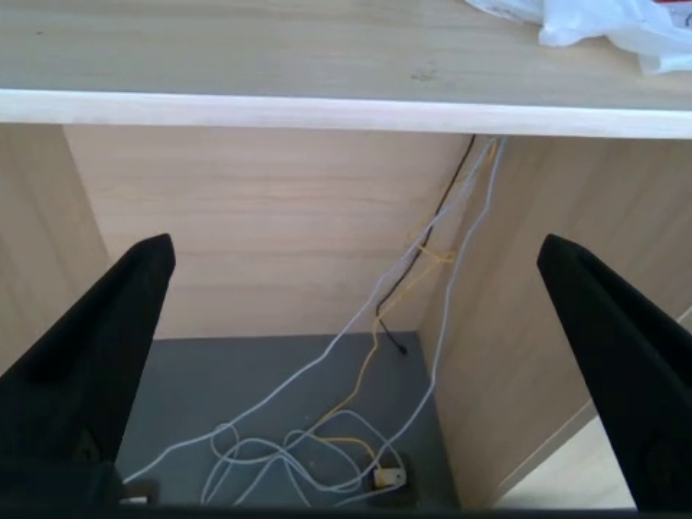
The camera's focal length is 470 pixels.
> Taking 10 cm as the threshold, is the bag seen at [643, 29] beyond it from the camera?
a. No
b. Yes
b
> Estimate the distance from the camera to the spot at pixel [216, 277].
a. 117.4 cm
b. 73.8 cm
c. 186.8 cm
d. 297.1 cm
a
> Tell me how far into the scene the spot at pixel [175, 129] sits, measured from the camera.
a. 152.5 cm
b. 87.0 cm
b
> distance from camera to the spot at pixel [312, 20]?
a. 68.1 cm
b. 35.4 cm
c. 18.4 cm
b
